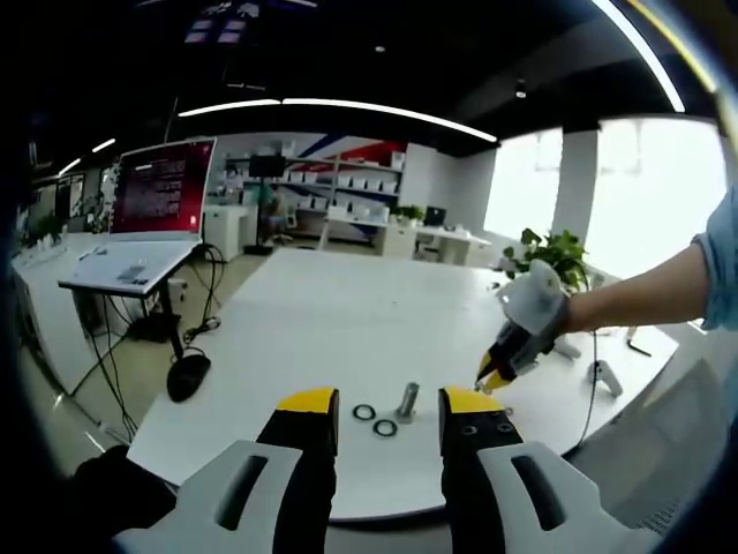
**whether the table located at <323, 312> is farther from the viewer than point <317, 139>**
nope

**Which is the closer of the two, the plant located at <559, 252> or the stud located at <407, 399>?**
the stud

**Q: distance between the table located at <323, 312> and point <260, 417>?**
0.36 meters

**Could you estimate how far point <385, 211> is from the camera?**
3.35 meters

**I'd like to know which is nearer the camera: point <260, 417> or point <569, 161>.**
point <260, 417>

